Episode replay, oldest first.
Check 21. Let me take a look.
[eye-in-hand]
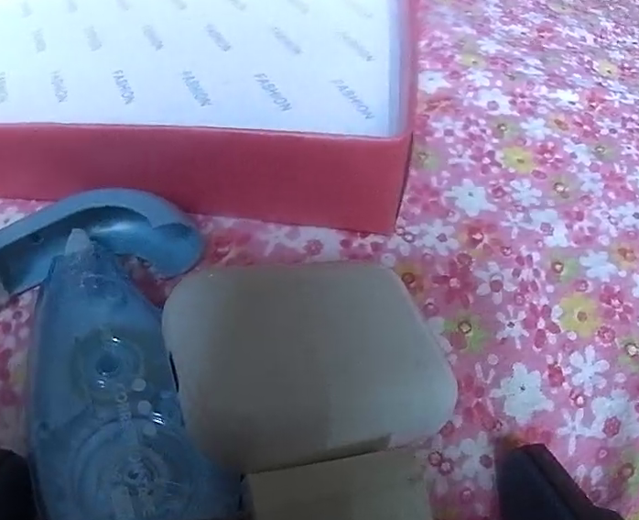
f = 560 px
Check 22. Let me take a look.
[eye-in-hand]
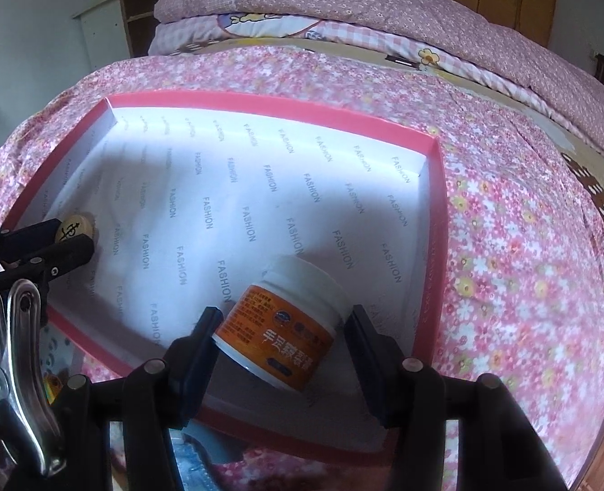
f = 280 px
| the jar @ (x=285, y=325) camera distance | 0.092 m |
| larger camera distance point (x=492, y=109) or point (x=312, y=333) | point (x=492, y=109) |
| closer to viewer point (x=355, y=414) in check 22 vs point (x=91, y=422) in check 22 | point (x=91, y=422) in check 22 |
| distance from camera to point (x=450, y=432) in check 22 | 0.100 m |
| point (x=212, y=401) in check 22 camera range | 0.106 m |
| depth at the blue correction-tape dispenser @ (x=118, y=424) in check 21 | 0.103 m |
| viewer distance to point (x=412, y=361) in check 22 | 0.077 m |
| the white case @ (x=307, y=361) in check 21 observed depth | 0.104 m |
